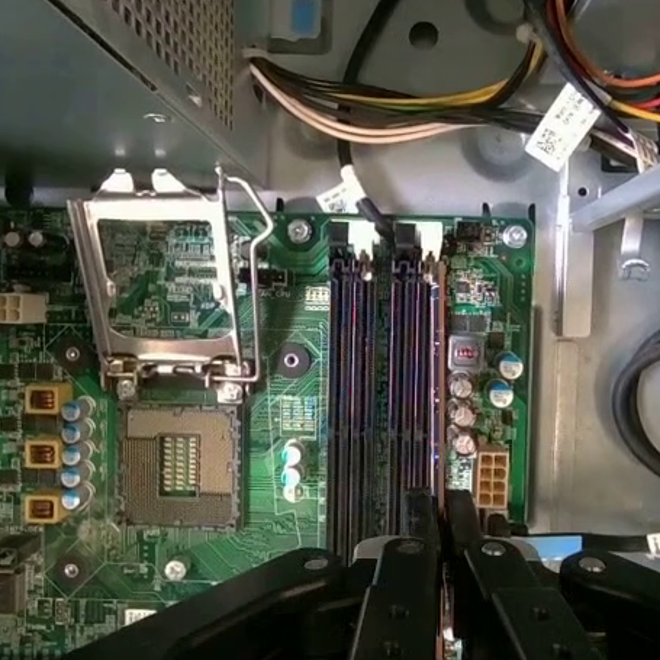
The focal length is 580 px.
<question>If this image were rotated a full 360 degrees, on which side of the open processor socket would the ram be, left or right?
A) right
B) left</question>
<answer>A</answer>
<question>From which side of the photo should a sideways-moving cover start so that the ram stays visible longer than the open processor socket, right or left?
A) right
B) left</question>
<answer>B</answer>
